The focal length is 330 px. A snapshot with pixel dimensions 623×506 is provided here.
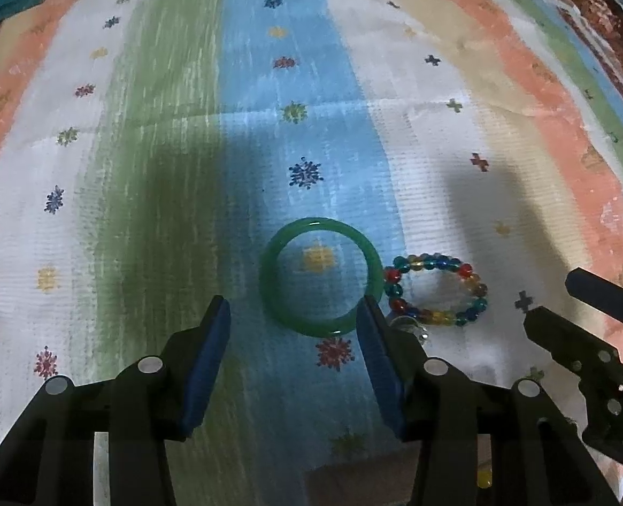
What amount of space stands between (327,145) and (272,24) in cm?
16.1

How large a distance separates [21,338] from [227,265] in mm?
159

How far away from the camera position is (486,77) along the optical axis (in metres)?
0.274

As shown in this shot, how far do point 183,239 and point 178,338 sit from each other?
0.113 metres

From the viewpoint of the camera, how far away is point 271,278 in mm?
195

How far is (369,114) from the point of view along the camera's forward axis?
0.237m

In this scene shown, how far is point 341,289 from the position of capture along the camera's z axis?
19.8 centimetres

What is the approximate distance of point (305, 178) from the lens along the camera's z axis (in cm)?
21.6

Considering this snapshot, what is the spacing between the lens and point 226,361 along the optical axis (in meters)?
0.173

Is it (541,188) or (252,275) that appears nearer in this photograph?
(252,275)

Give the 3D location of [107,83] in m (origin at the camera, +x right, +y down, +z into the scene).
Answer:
(-0.182, -0.149, 0.224)

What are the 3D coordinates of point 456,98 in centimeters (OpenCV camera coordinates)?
(13.5, -13.7, 25.4)

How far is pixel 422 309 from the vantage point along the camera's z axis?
7.81 inches

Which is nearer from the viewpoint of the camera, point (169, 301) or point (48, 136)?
point (169, 301)

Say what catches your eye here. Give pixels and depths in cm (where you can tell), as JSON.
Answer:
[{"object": "green bangle", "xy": [318, 281]}, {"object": "multicoloured bead bracelet", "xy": [437, 291]}, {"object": "striped cloth", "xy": [159, 128], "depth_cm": 21.6}]

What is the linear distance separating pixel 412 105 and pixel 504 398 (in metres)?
0.238

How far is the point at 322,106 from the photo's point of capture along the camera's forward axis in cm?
23.6

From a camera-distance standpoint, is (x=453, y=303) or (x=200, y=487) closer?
(x=200, y=487)
